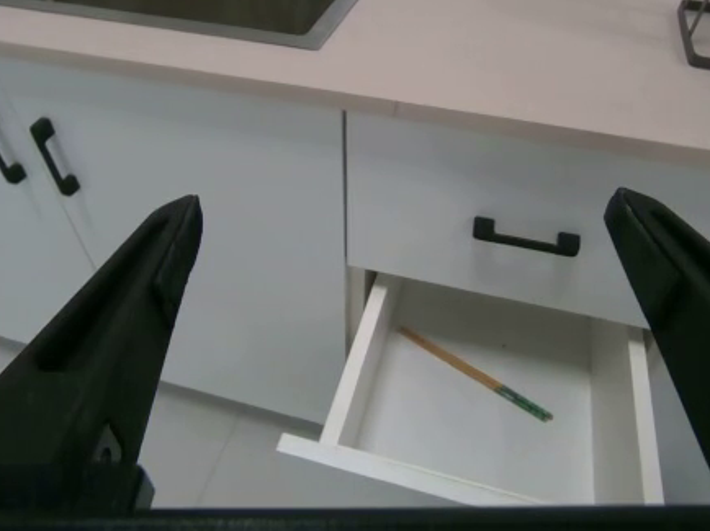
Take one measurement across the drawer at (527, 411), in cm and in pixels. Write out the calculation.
Actual size ≈ 33.2 cm
Opposite edges: (343, 371), (653, 439)
Size in the image = √((653 - 343)² + (439 - 371)²) = 317 px
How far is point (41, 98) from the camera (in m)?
0.57
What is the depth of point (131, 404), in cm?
9.0
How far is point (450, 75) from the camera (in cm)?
48.6
